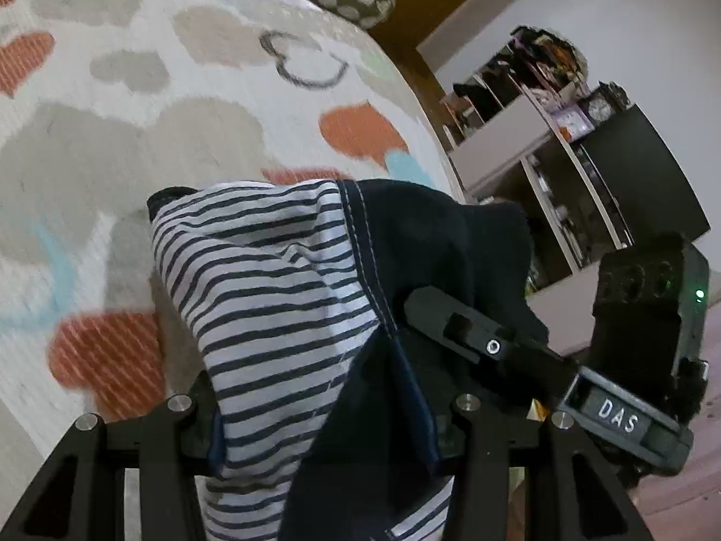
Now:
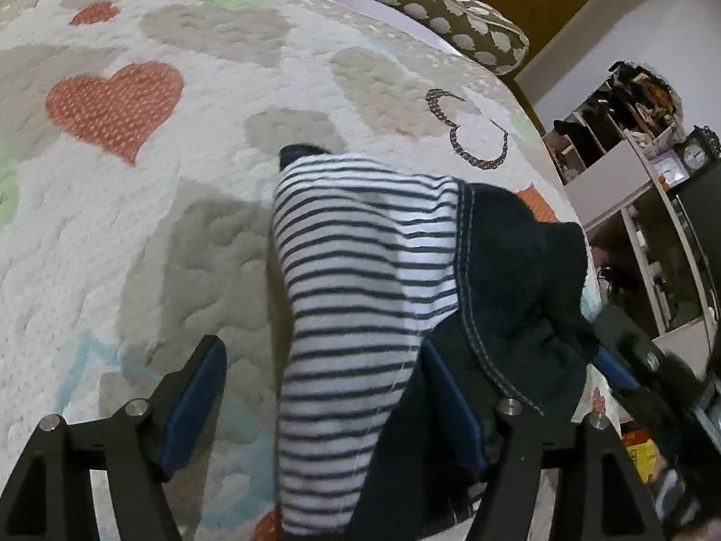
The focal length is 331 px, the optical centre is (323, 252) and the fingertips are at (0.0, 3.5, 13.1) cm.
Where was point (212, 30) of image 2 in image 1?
[84, 4]
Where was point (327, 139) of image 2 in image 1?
[154, 70]
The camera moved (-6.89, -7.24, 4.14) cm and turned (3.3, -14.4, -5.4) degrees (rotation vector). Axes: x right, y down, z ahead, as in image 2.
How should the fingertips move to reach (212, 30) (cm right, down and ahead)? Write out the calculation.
In image 1: (84, 4)
Lens distortion: too large to triangulate
Estimated depth ≈ 21.2 cm
Right of the camera ≈ -9.0 cm
Down from the camera ≈ -17.9 cm
Offset = (right, down, depth) - fingertips = (-9.0, -17.9, 21.2) - (0.0, 3.5, 13.1) = (-9.0, -21.4, 8.1) cm
Is that point where the fingertips would close? no
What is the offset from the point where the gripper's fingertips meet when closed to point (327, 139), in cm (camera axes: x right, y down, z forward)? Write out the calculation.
In image 1: (154, 70)
Lens distortion: too large to triangulate
Estimated depth ≈ 20.5 cm
Right of the camera ≈ 0.3 cm
Down from the camera ≈ -7.3 cm
Offset = (right, down, depth) - fingertips = (0.3, -7.3, 20.5) - (0.0, 3.5, 13.1) = (0.3, -10.8, 7.4) cm
Is that point where the fingertips would close? no
